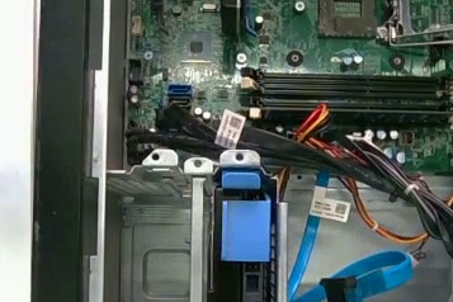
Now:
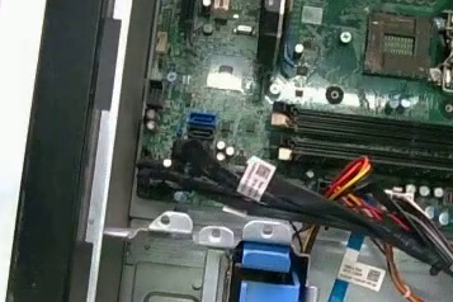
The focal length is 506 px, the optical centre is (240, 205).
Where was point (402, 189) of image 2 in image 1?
[361, 134]
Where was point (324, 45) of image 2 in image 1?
[281, 15]
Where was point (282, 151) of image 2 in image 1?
[252, 110]
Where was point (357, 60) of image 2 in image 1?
[312, 26]
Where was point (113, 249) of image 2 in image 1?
[112, 207]
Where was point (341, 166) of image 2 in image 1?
[305, 117]
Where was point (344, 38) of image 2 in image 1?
[299, 7]
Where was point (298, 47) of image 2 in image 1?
[259, 19]
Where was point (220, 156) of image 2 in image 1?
[198, 119]
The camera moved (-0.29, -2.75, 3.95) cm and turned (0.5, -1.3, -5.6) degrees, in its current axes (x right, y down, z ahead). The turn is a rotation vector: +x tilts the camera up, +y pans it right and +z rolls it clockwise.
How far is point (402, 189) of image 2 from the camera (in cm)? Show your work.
Same point in image 1: (361, 134)
Lens distortion: small
With the camera's turn undone = (361, 134) rotated by (-0.5, 1.3, 5.6) degrees = (379, 151)
Disparity in y = 151 - 189 = -38 px
Pixels from centre = 151 - 205 = -54 px
Depth = (focal length * move down - pixels from centre * move ahead) / disparity = (506 * (-2.75) - (-54) * 3.95) / (-38) = (-1391.5 - (-213.3)) / (-38) = -1178.2 / (-38) = 31.0 cm
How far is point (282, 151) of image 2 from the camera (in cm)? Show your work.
Same point in image 1: (252, 110)
Lens distortion: small
With the camera's turn undone = (252, 110) rotated by (-0.5, 1.3, 5.6) degrees = (272, 117)
Disparity in y = 117 - 151 = -34 px
Pixels from centre = 117 - 205 = -88 px
Depth = (focal length * move down - pixels from centre * move ahead) / disparity = (506 * (-2.75) - (-88) * 3.95) / (-34) = (-1391.5 - (-347.6)) / (-34) = -1043.9 / (-34) = 30.7 cm
